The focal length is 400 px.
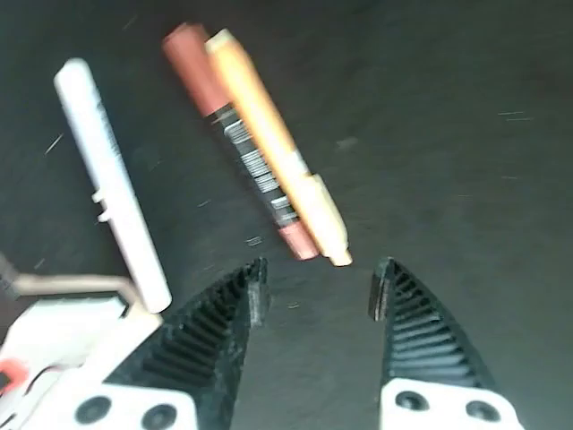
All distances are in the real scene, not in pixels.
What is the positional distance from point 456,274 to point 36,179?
259mm

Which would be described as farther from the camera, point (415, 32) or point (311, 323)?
point (311, 323)

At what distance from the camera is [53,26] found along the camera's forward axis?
0.196 m

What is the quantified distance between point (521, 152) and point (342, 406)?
0.706ft

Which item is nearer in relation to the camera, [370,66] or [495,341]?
[370,66]

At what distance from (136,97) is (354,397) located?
0.824 ft

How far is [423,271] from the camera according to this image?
10.42 inches

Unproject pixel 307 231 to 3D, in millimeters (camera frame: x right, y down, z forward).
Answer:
(7, 10, 239)

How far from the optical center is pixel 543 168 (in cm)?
24.4

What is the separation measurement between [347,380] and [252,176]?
168mm

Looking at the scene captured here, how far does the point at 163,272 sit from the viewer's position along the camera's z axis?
24.9 cm

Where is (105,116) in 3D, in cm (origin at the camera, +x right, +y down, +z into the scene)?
(-10.0, -5.2, 21.3)

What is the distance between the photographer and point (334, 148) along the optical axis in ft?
0.750

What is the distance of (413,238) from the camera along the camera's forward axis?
0.836 feet

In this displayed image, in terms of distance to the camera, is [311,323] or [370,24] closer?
[370,24]

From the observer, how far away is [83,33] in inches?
7.80

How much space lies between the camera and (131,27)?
0.653ft

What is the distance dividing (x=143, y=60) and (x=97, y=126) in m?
0.043

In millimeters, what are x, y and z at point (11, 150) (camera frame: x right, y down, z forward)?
(-151, -34, 214)

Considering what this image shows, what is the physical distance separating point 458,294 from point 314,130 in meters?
0.150

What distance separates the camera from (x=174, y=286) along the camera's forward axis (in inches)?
9.98
